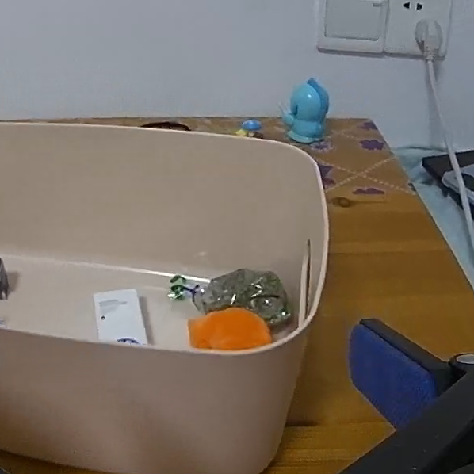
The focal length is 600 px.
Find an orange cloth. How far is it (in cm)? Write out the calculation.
Position in the image: (231, 326)
Endpoints: (189, 328), (269, 328)
Size in pixels = 269 - 189 = 80 px
Physical size ≈ 5.0 cm
Distance from the camera = focal length * physical size / size in pixels = 600 * 5.0 / 80 = 37.5 cm
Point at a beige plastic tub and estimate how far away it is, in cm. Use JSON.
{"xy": [82, 208], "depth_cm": 44.3}
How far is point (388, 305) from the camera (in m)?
0.419
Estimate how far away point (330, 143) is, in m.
0.667
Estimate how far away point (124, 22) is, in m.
0.691
